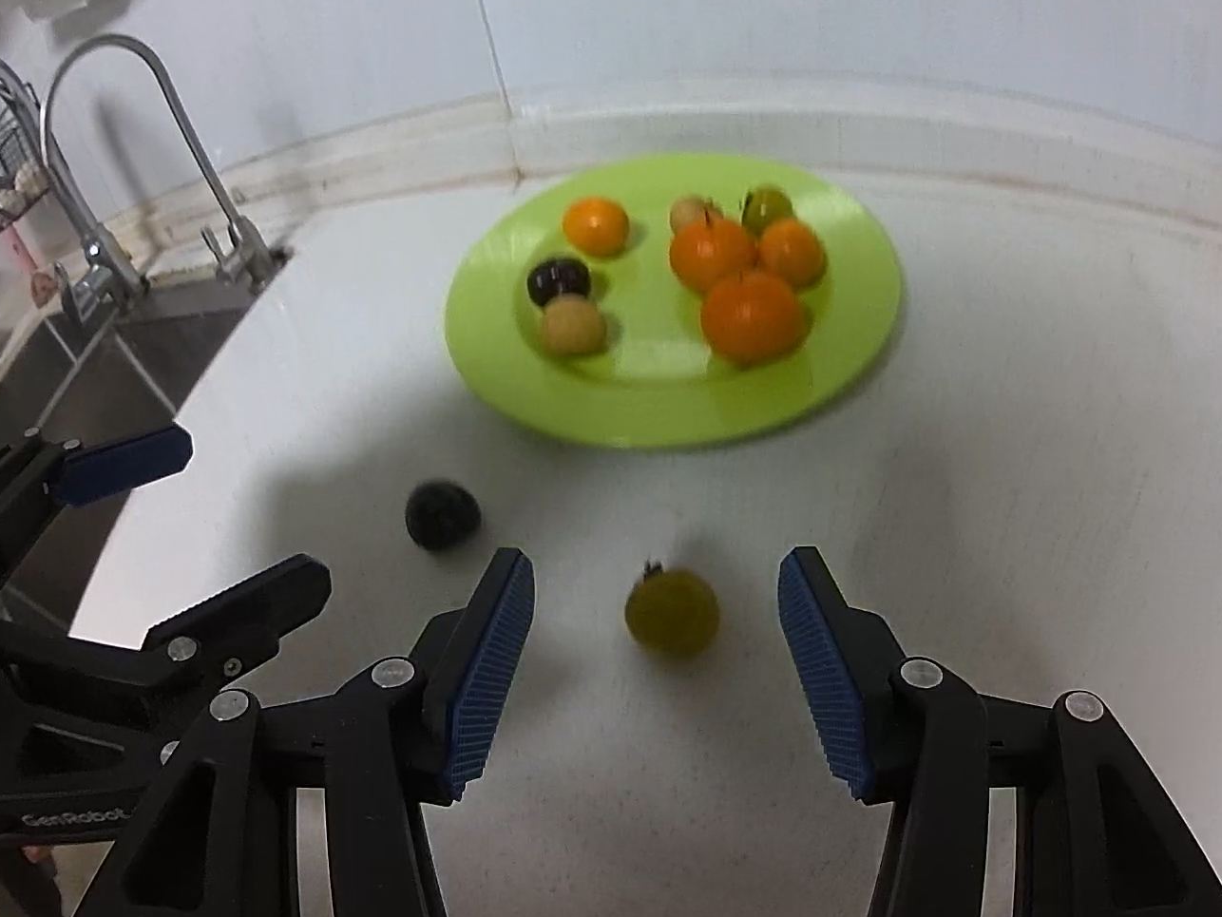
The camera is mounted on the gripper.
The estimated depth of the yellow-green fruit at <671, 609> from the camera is 16.0 centimetres.
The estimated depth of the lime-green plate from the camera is 23.2 centimetres.
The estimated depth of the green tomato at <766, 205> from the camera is 27.9 centimetres.
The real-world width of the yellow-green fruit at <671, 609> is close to 2.7 centimetres.
